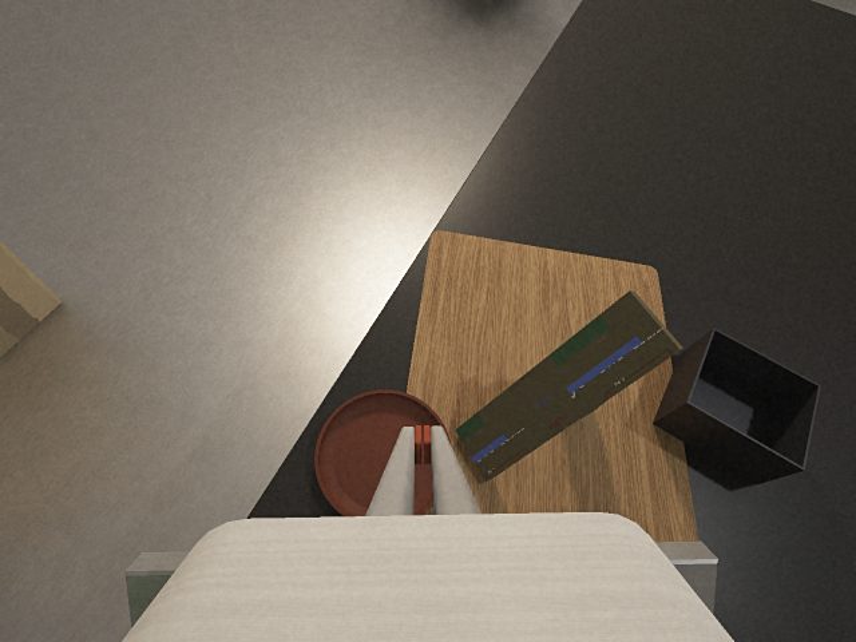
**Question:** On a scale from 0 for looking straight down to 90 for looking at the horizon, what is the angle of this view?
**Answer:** Approx. 31°.

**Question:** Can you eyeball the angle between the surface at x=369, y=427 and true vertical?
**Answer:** Approx. 90°.

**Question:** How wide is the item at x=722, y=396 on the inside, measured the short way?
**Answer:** Approx. 11.5cm.

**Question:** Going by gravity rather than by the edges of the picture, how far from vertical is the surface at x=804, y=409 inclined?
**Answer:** Approx. 0°.

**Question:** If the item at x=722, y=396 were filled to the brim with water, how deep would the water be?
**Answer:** Approx. 7.4cm.

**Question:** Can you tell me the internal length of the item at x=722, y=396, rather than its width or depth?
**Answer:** Approx. 13.0cm.

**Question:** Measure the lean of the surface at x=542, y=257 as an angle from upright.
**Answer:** Approx. 90°.

